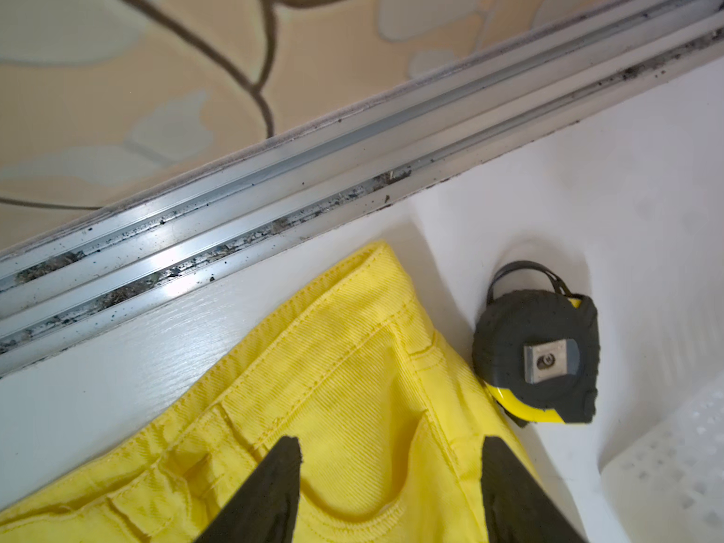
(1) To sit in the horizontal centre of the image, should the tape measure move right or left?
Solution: left
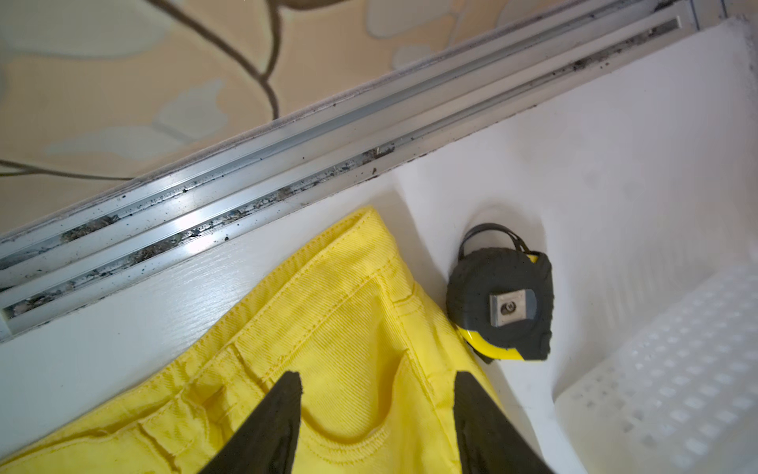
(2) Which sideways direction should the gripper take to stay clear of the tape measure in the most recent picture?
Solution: left
